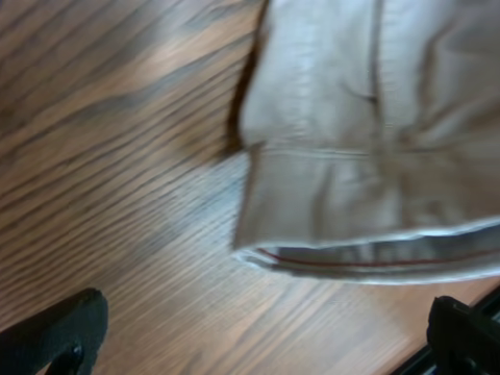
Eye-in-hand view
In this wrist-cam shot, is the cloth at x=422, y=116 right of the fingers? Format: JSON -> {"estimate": true}
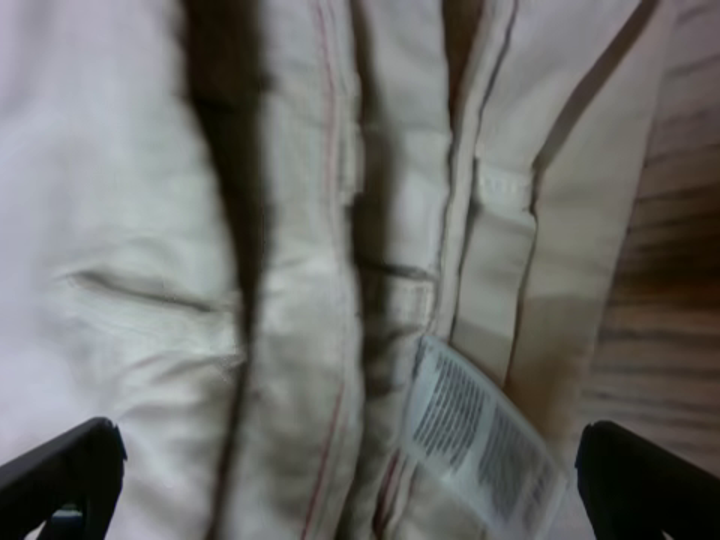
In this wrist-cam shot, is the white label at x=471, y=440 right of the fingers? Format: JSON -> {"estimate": true}
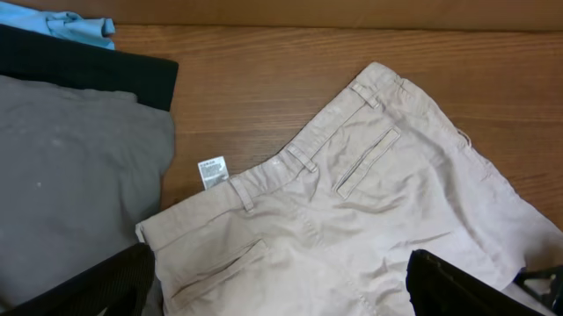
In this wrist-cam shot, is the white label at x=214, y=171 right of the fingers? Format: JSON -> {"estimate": false}
